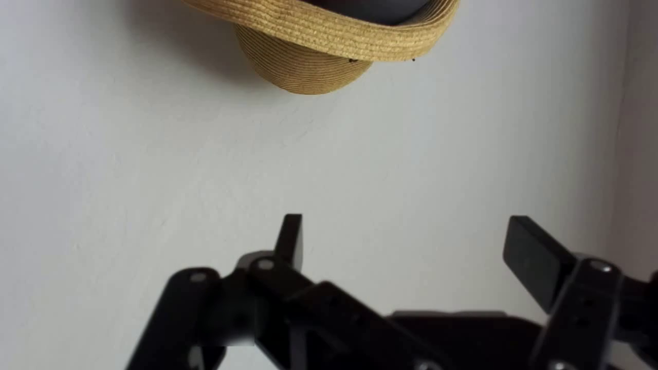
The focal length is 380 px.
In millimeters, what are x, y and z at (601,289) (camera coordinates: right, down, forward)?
(72, 27, 100)

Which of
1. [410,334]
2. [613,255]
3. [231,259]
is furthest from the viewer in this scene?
[613,255]

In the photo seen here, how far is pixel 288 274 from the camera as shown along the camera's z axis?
0.363 ft

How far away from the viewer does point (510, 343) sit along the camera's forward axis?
0.282 ft

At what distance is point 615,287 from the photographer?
10.4cm

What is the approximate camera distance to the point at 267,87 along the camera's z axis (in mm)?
518

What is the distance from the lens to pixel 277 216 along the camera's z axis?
1.749ft

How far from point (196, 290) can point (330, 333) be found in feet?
0.135

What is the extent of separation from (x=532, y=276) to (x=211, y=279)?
0.114 meters

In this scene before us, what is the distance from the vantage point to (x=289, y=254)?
0.126 metres

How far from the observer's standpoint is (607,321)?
85 millimetres

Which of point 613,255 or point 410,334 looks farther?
point 613,255

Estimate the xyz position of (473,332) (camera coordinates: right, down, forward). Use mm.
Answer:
(34, 35, 90)

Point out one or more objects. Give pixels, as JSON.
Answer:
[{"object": "tan woven-straw hat", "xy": [333, 36]}]

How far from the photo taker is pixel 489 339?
0.286 ft

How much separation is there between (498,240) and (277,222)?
386mm

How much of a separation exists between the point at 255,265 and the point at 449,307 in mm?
587

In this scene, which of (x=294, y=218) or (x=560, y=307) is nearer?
(x=560, y=307)
